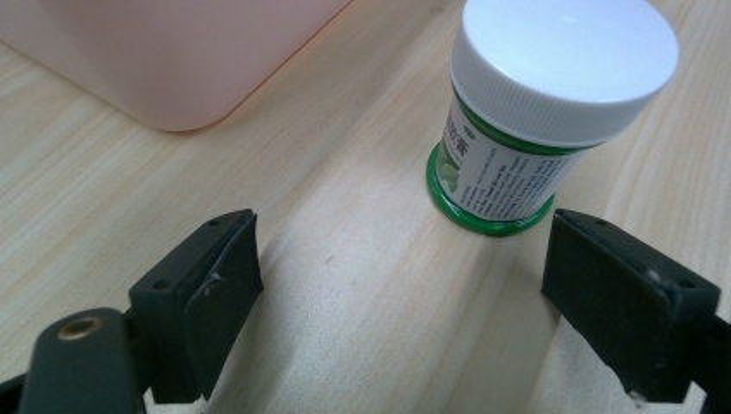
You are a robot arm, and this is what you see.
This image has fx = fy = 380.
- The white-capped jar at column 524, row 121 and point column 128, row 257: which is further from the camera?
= point column 128, row 257
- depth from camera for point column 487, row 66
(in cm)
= 6.9
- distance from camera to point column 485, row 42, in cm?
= 7.0
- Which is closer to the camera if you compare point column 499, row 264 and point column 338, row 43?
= point column 499, row 264
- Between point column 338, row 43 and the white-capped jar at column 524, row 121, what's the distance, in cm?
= 10.5
